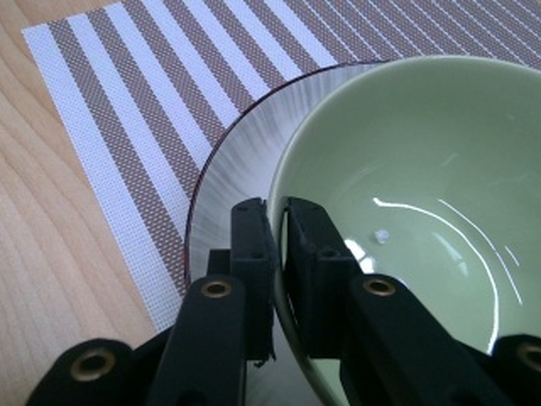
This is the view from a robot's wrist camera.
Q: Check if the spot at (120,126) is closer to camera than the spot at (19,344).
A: no
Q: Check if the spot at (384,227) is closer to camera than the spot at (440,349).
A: no
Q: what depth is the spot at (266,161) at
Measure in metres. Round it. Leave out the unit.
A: 0.16
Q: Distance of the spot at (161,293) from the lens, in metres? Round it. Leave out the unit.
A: 0.15
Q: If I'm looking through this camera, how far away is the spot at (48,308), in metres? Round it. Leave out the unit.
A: 0.14
